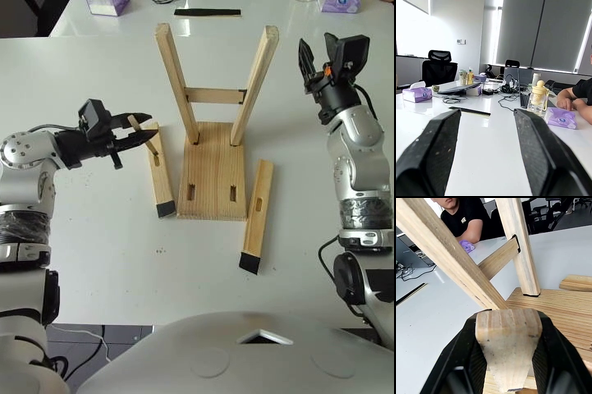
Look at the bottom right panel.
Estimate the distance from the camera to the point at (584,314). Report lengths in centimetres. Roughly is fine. around 18 centimeters
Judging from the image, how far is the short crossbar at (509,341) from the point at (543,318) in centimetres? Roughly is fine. around 2 centimeters
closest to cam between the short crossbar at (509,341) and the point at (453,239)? the short crossbar at (509,341)
